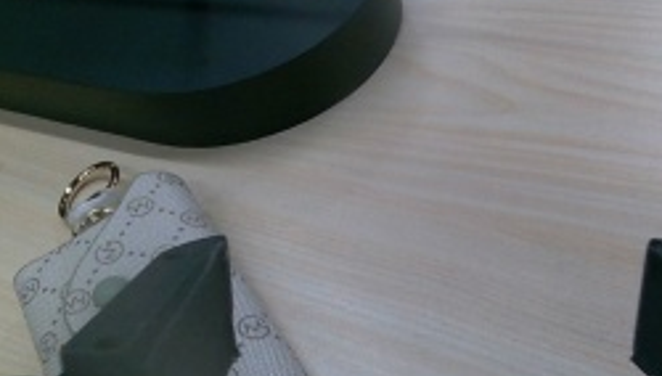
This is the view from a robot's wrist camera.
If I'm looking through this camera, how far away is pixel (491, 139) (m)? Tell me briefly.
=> Looks like 0.210 meters.
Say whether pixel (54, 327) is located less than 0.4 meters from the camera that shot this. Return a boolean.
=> True
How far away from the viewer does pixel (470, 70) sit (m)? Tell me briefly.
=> Estimated at 0.236 meters.
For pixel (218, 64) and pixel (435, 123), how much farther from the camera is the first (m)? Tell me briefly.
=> About 0.052 meters further away.
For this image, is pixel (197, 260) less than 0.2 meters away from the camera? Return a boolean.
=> True
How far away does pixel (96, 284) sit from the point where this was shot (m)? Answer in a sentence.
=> It's about 0.172 meters away.
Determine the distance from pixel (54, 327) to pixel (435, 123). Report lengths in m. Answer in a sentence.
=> That's roughly 0.146 meters.
